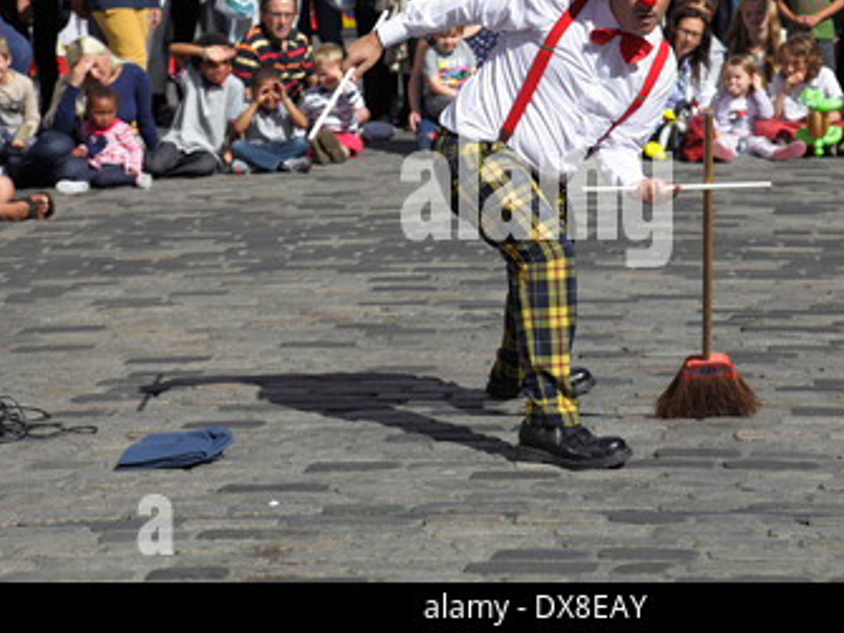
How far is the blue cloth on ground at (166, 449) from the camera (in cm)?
655.5
